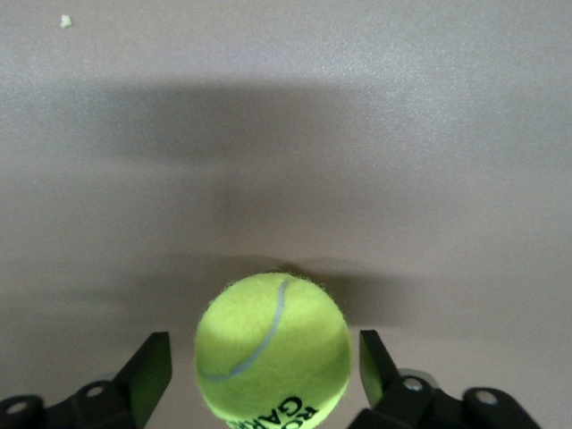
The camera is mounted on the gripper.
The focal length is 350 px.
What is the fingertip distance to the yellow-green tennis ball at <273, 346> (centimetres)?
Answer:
4.0 cm, roughly.
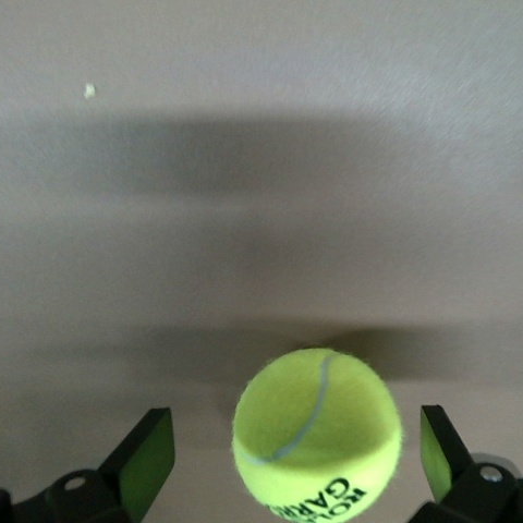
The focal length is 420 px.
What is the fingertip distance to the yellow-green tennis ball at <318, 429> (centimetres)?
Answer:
1.9 cm, roughly.
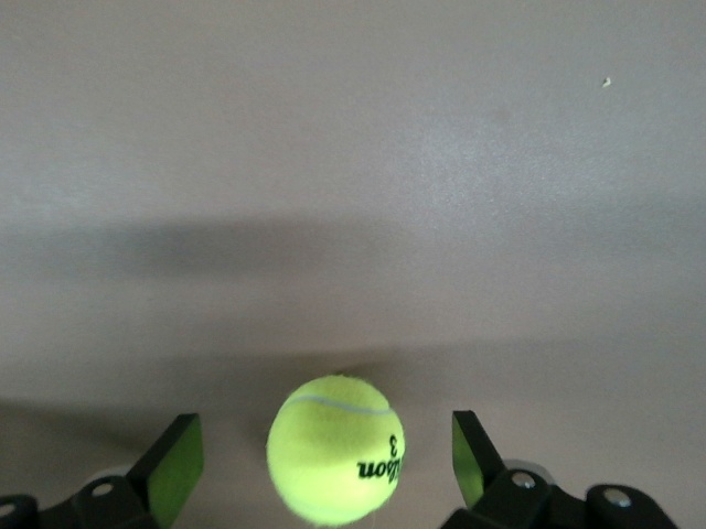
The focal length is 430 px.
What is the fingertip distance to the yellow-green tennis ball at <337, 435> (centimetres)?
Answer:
2.9 cm, roughly.
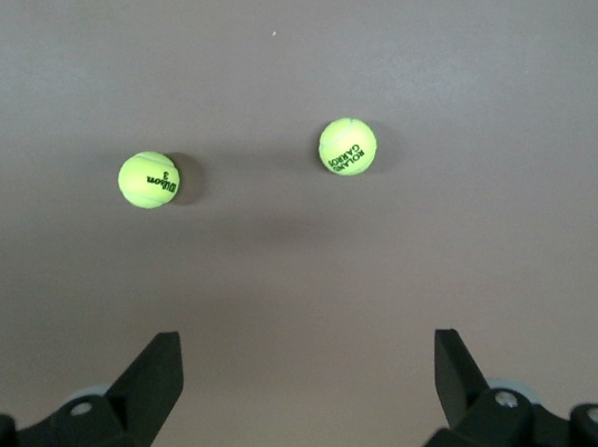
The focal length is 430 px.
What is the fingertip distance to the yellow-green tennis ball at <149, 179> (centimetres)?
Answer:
39.6 cm, roughly.
